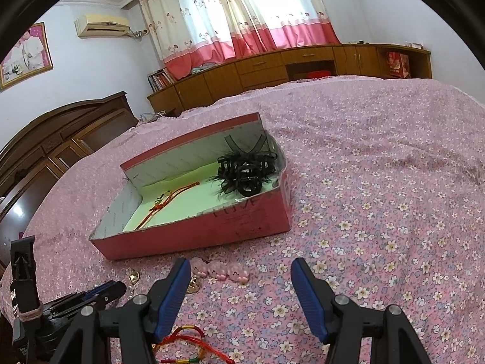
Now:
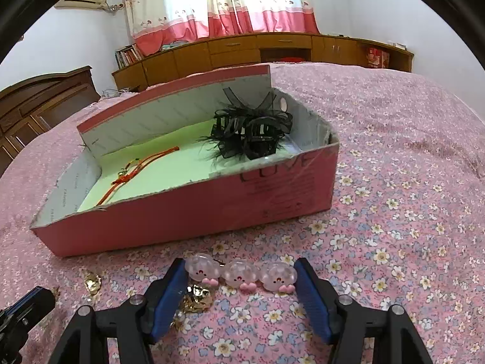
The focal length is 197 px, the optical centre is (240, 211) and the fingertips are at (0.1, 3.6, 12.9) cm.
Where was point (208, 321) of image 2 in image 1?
[197, 299]
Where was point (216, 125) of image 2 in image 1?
[220, 167]
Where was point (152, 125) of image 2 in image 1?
[178, 165]
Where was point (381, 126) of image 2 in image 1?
[367, 148]
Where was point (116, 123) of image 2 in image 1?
[150, 164]
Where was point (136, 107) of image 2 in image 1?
[163, 152]
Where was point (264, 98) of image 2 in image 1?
[257, 140]
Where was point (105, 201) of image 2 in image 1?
[144, 224]
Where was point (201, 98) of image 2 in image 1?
[211, 144]
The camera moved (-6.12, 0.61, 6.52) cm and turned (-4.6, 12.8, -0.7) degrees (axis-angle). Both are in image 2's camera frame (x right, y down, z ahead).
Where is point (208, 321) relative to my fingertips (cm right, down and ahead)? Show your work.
Same point in image 1: (197, 299)
Lens distortion: large, but it has little effect on this depth
With the camera's turn undone = (197, 299) rotated by (4.6, -12.8, 0.7) degrees = (149, 286)
Disparity in x = 149 - 208 = -59 px
Pixels from centre = 149 - 240 = -91 px
Depth = (focal length * move right - pixels from centre * move ahead) / disparity = (197 * (-6.12) - (-91) * 6.52) / (-59) = (-1205.64 - (-593.32)) / (-59) = -612.32 / (-59) = 10.4 cm
Right of the camera: about -1.9 cm
Down from the camera: about 6.6 cm
From the fingertips = (right, down, depth) - fingertips = (-1.9, 6.6, 10.4) - (0.1, 3.6, 12.9) = (-2.0, 3.0, -2.5) cm
Is that point where the fingertips would close? no
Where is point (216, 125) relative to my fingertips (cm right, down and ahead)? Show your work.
Same point in image 1: (220, 167)
Lens distortion: small
With the camera's turn undone = (220, 167) rotated by (4.6, -12.8, 0.7) degrees = (173, 147)
Disparity in x = 173 - 216 = -43 px
Pixels from centre = 173 - 240 = -67 px
Depth = (focal length * move right - pixels from centre * move ahead) / disparity = (197 * (-6.12) - (-67) * 6.52) / (-43) = (-1205.64 - (-436.84)) / (-43) = -768.8 / (-43) = 17.9 cm
Right of the camera: about -2.3 cm
Down from the camera: about -8.5 cm
From the fingertips = (right, down, depth) - fingertips = (-2.3, -8.5, 17.9) - (0.1, 3.6, 12.9) = (-2.4, -12.1, 5.0) cm
Is that point where the fingertips would close? no
